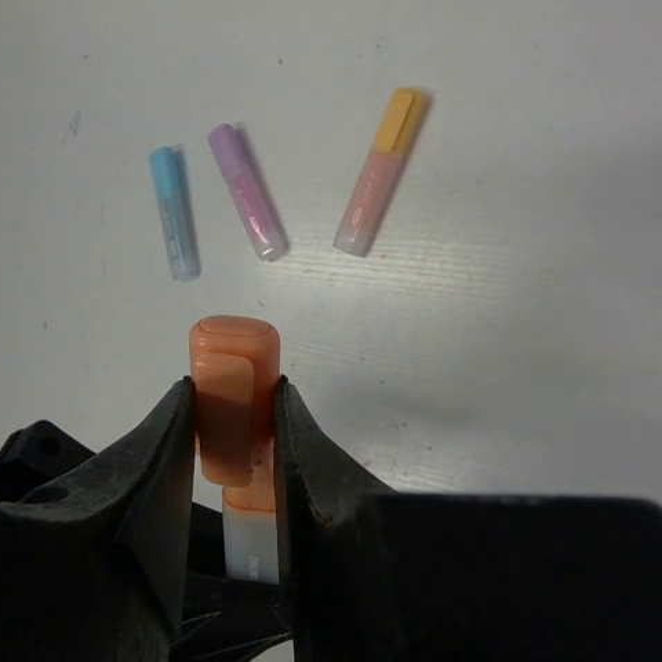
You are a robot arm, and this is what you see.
breadth of the yellow cap (m): 0.023
the yellow cap vs the light blue pen at 166,166 nearer: yellow cap
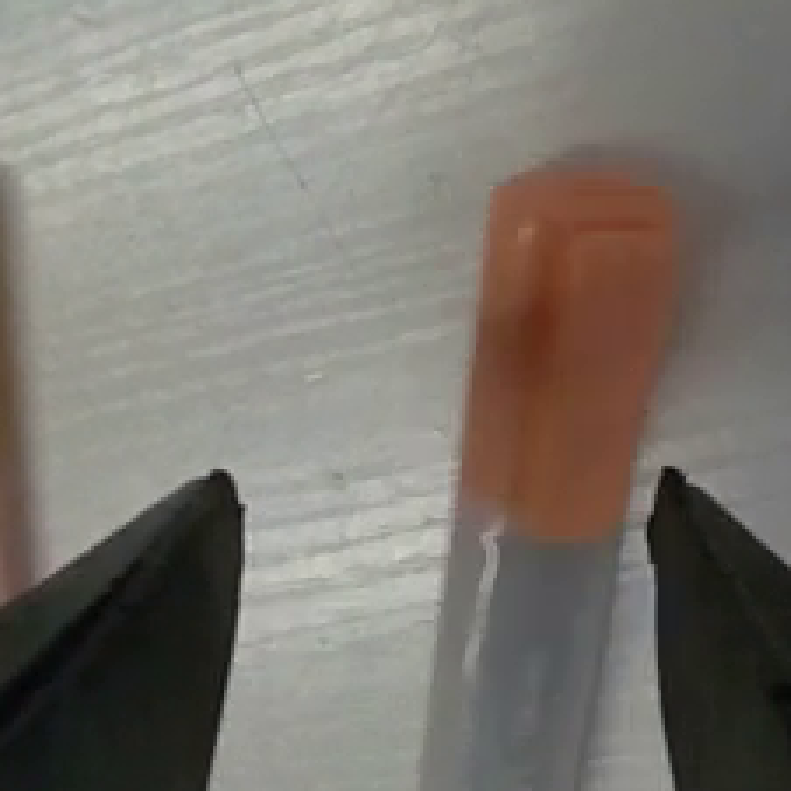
breadth of the orange cap at 582,246 (m): 0.023
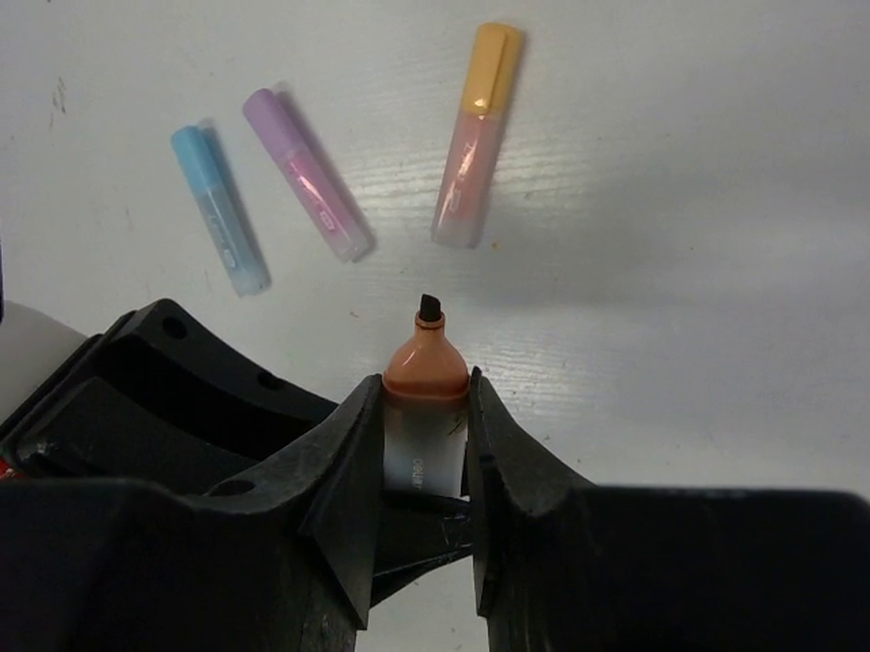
breadth of the pen at 316,190 (m): 0.022
